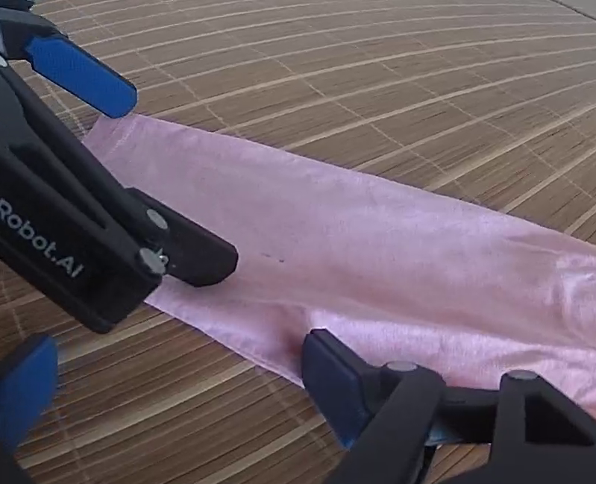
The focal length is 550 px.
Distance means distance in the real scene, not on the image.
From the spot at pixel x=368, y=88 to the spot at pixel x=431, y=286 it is 0.156 meters.
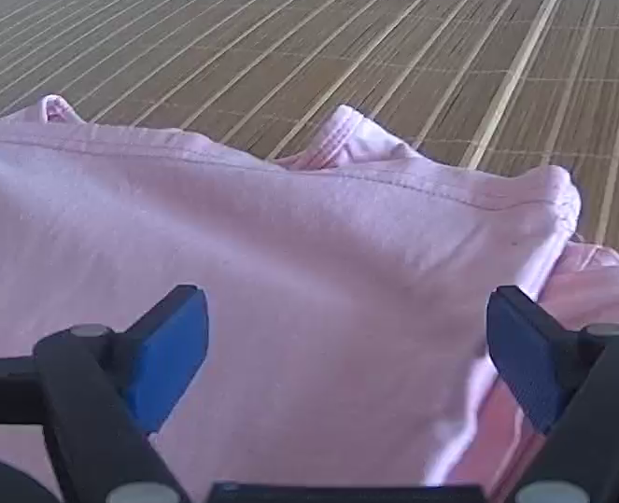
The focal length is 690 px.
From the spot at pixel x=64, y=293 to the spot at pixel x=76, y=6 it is 0.397 meters.
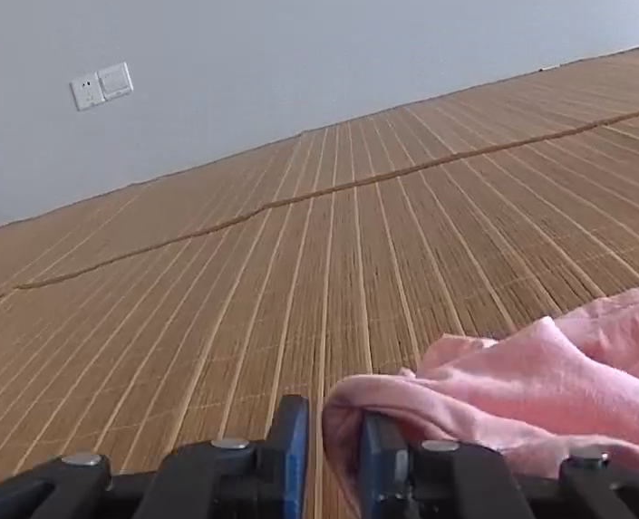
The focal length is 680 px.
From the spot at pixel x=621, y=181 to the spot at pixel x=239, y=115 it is 1.317 meters.
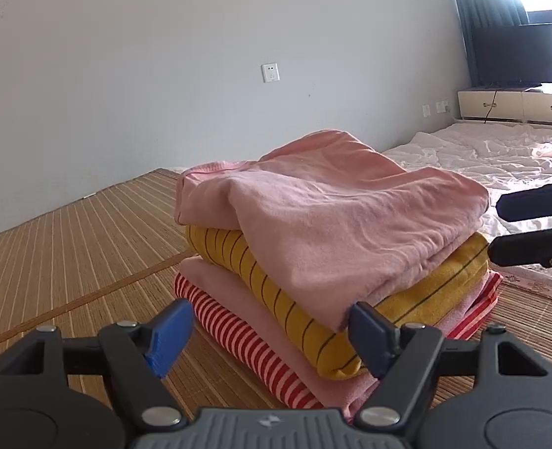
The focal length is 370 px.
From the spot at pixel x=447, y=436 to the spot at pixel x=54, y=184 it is 1.459 meters.
